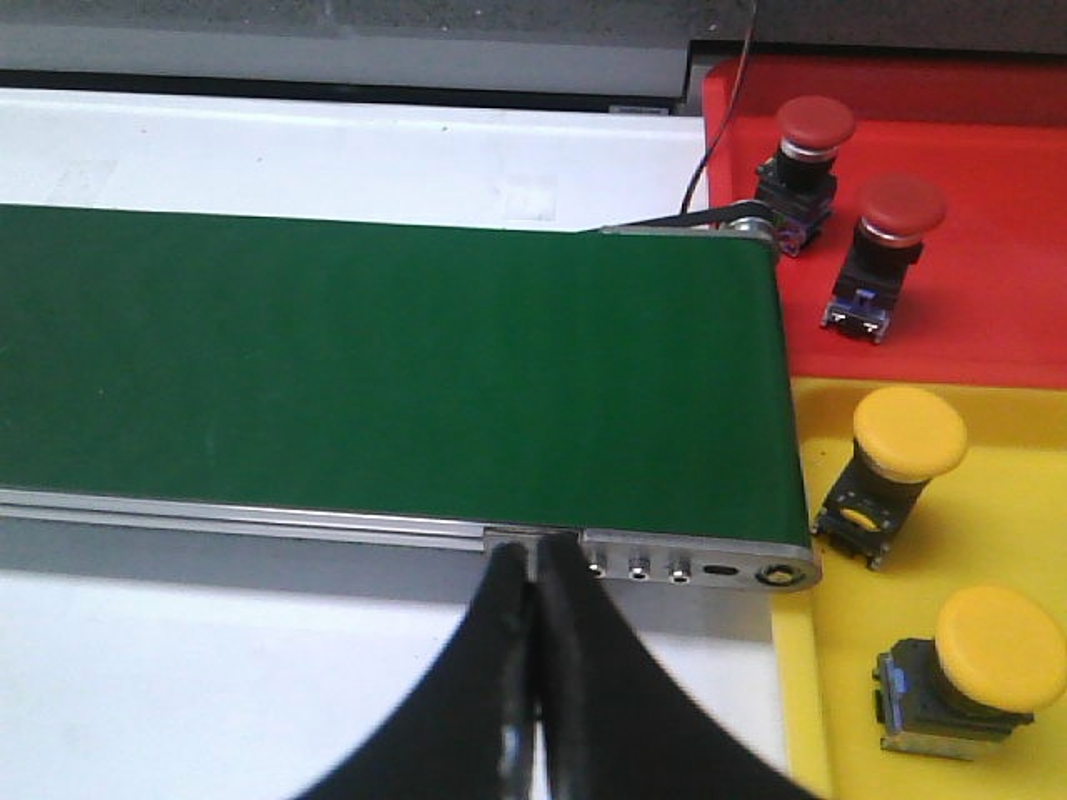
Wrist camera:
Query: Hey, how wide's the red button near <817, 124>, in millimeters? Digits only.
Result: 35
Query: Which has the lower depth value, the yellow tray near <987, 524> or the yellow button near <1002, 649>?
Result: yellow button
